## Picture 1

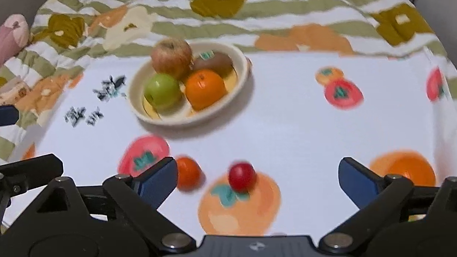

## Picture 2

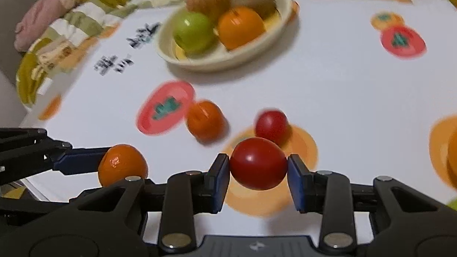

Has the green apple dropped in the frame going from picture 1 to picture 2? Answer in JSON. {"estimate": "no"}
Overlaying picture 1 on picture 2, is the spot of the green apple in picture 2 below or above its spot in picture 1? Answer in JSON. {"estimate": "above"}
